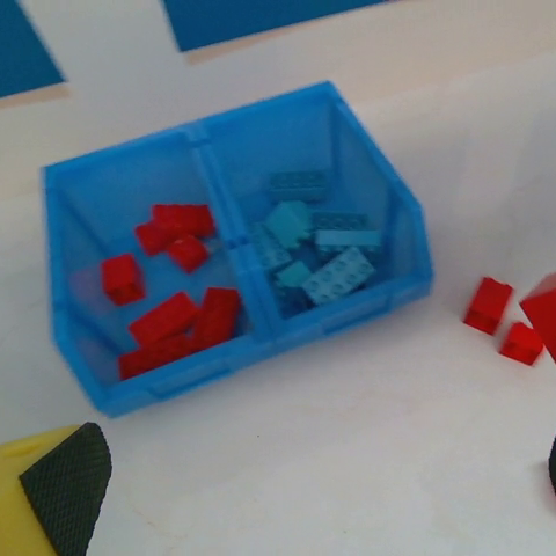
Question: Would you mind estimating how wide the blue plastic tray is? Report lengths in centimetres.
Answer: 29.9 centimetres.

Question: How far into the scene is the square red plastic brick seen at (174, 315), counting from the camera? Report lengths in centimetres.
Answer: 43.8 centimetres.

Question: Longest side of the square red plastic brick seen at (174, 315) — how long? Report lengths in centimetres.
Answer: 6.1 centimetres.

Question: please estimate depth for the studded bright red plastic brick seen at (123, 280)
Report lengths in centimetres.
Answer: 45.4 centimetres.

